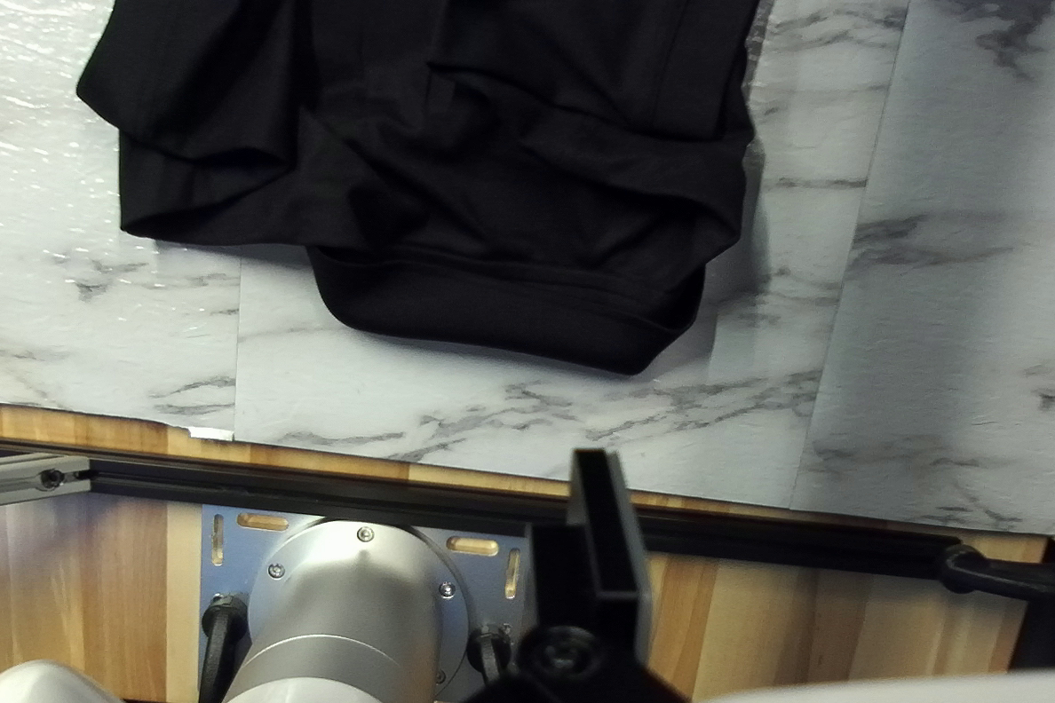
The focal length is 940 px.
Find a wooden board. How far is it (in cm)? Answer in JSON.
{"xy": [767, 624], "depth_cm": 54.4}
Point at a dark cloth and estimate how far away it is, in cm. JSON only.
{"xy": [477, 135], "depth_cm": 44.3}
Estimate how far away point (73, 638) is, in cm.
55.7
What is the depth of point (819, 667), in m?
0.55
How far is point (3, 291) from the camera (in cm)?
48.7
